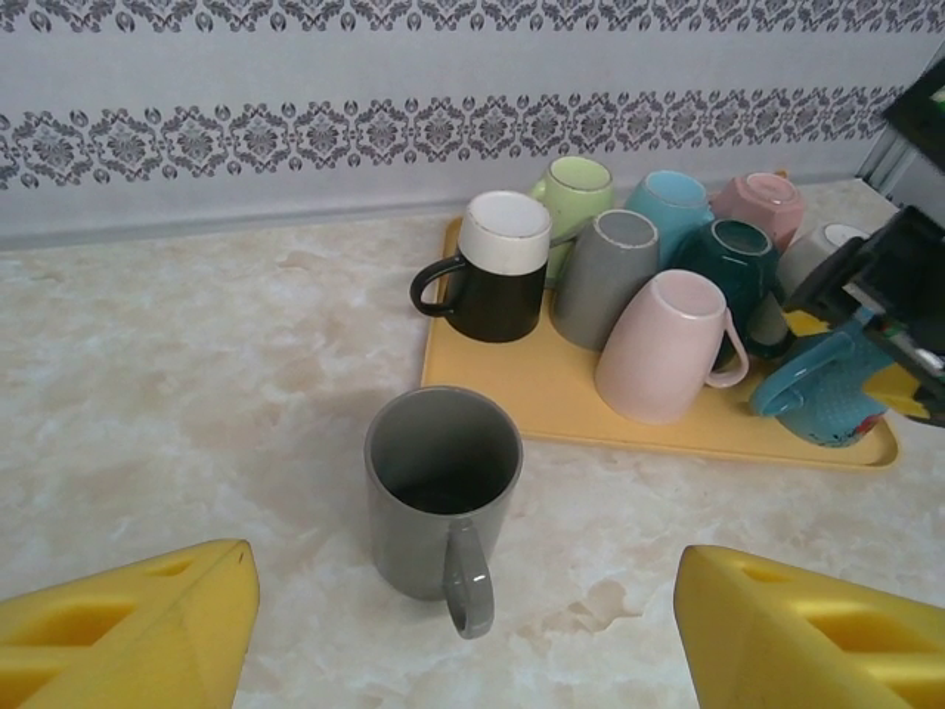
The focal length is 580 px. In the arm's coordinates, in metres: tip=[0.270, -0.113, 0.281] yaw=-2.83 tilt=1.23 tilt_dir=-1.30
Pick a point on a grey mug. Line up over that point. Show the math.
Grey mug: pixel (440, 446)
Going straight down, the gripper lands: below the picture
Error right in the picture: about 0.007 m
Error up in the picture: about 0.161 m
Picture right, in the arm's axes = (cos(yaw), sin(yaw)) = (cos(-2.83), sin(-2.83)) = (-0.952, -0.307)
Picture up, in the arm's axes = (-sin(yaw), cos(yaw)) = (0.307, -0.952)
Move = error right * picture right + error up * picture up = 0.007 * (-0.952, -0.307) + 0.161 * (0.307, -0.952) = (0.043, -0.155) m
Target = tip + move = (0.270, -0.113) + (0.043, -0.155) = (0.313, -0.268) m
Length of the move = sqrt(0.043^2 + (-0.155)^2) = 0.161 m
Lined up before the move (within 0.02 m)? 0.161 >= 0.02, so no
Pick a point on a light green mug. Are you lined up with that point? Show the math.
Light green mug: pixel (576, 185)
Going straight down, the gripper lands: below the picture
Error right in the picture: about 0.109 m
Error up in the picture: about 0.407 m
Picture right, in the arm's axes = (cos(yaw), sin(yaw)) = (cos(-2.83), sin(-2.83)) = (-0.952, -0.307)
Picture up, in the arm's axes = (-sin(yaw), cos(yaw)) = (0.307, -0.952)
Move = error right * picture right + error up * picture up = 0.109 * (-0.952, -0.307) + 0.407 * (0.307, -0.952) = (0.021, -0.421) m
Target = tip + move = (0.270, -0.113) + (0.021, -0.421) = (0.291, -0.534) m
Length of the move = sqrt(0.021^2 + (-0.421)^2) = 0.422 m
Lined up (within 0.02 m)? 0.422 >= 0.02, so no
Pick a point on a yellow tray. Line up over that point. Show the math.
Yellow tray: pixel (539, 377)
Going straight down, the gripper lands: below the picture
Error right in the picture: about 0.089 m
Error up in the picture: about 0.283 m
Picture right, in the arm's axes = (cos(yaw), sin(yaw)) = (cos(-2.83), sin(-2.83)) = (-0.952, -0.307)
Picture up, in the arm's axes = (-sin(yaw), cos(yaw)) = (0.307, -0.952)
Move = error right * picture right + error up * picture up = 0.089 * (-0.952, -0.307) + 0.283 * (0.307, -0.952) = (0.002, -0.297) m
Target = tip + move = (0.270, -0.113) + (0.002, -0.297) = (0.272, -0.410) m
Length of the move = sqrt(0.002^2 + (-0.297)^2) = 0.297 m
Lined up before the move (within 0.02 m)? 0.297 >= 0.02, so no
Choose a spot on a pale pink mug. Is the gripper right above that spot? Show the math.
Pale pink mug: pixel (654, 368)
Going straight down, the gripper lands: below the picture
Error right in the picture: about 0.159 m
Error up in the picture: about 0.248 m
Picture right, in the arm's axes = (cos(yaw), sin(yaw)) = (cos(-2.83), sin(-2.83)) = (-0.952, -0.307)
Picture up, in the arm's axes = (-sin(yaw), cos(yaw)) = (0.307, -0.952)
Move = error right * picture right + error up * picture up = 0.159 * (-0.952, -0.307) + 0.248 * (0.307, -0.952) = (-0.075, -0.285) m
Target = tip + move = (0.270, -0.113) + (-0.075, -0.285) = (0.195, -0.398) m
Length of the move = sqrt((-0.075)^2 + (-0.285)^2) = 0.295 m
Lined up (within 0.02 m)? 0.295 >= 0.02, so no
